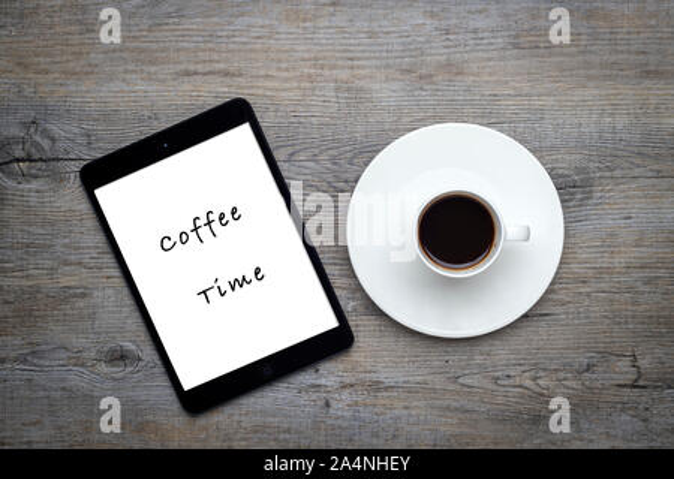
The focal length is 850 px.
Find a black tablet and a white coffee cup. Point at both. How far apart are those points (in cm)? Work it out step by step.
Black tablet: pixel (216, 255), depth ≈ 64.0 cm
White coffee cup: pixel (496, 241), depth ≈ 58.9 cm
Difference in the image plane ≈ 20.2 cm
Depth difference = 64.0 − 58.9 = 5.1 cm
Straight-line distance = √(difference in the image plane² + depth difference²) = √(20.2² + 5.1²) = 20.8 cm
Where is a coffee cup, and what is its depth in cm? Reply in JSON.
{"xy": [462, 232], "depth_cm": 59.7}
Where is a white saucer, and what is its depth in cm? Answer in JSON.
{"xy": [436, 172], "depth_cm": 61.6}
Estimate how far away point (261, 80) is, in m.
0.644
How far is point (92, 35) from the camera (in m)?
0.648
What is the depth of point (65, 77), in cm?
65.0
